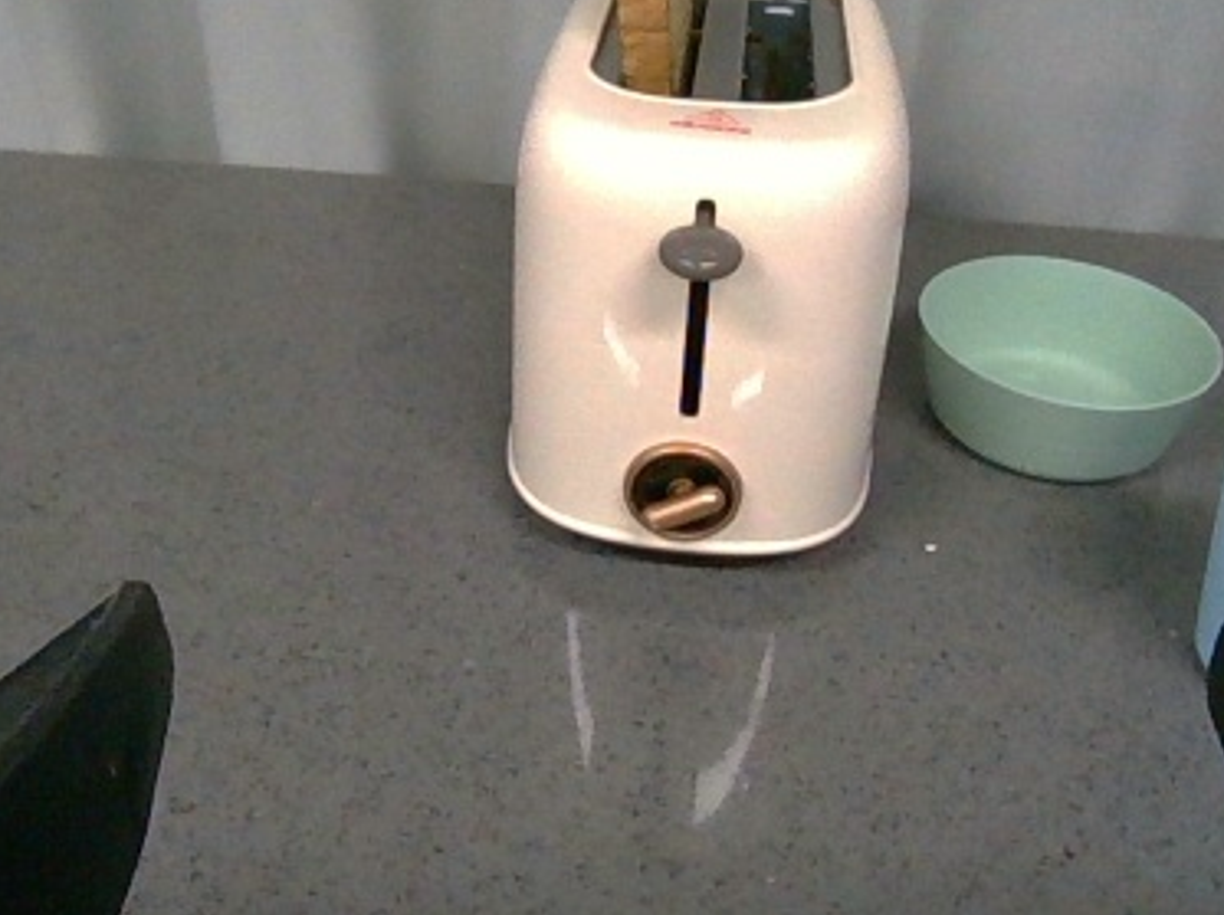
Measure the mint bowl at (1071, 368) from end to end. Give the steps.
Real span: about 11.9 cm
Edge pixels: (927, 368), (1222, 368)
Span in the image = 1222 - 927 = 295 px
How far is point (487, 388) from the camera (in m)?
0.58
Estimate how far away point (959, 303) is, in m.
0.59
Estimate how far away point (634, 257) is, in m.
0.40
